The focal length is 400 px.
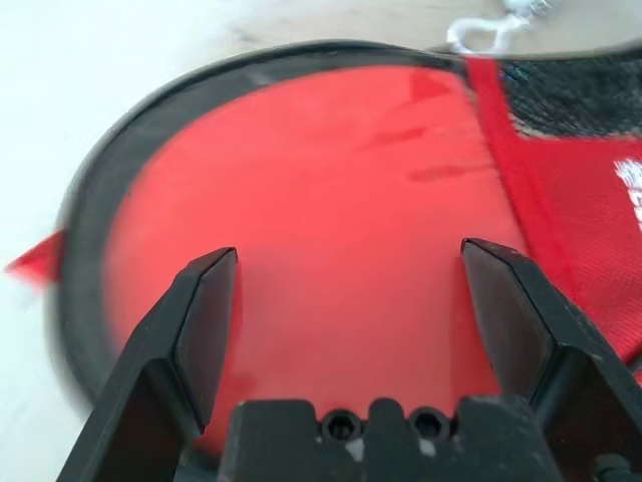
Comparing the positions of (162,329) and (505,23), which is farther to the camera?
(505,23)

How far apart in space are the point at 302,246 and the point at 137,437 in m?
0.07

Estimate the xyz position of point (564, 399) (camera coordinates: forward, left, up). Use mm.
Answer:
(76, -47, -30)

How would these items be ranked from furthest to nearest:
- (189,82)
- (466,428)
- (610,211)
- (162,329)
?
(189,82) → (610,211) → (162,329) → (466,428)

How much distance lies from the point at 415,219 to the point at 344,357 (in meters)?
0.05

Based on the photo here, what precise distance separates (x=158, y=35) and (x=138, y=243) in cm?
12.3

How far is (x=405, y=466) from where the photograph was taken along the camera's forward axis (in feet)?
0.18

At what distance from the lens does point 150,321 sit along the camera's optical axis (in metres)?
0.09

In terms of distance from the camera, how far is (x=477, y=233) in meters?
0.12

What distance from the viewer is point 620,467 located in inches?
2.27

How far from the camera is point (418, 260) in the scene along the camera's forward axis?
0.409 ft

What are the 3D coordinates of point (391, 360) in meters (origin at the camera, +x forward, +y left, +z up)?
(0.111, -0.020, -0.033)

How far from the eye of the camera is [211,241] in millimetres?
132

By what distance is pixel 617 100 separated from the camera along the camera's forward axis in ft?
0.49

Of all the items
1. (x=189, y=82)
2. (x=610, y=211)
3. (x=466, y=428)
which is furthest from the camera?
(x=189, y=82)

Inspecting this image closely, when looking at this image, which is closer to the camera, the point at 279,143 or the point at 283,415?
the point at 283,415

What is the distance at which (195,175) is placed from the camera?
0.15m

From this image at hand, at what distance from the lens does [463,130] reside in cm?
14.5

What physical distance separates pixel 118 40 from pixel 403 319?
7.69 inches

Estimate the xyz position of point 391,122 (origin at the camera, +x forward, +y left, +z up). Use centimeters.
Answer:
(15.0, -2.7, 4.6)

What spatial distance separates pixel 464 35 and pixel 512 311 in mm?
151

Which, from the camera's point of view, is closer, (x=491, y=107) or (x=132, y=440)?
(x=132, y=440)

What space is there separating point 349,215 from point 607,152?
0.293ft
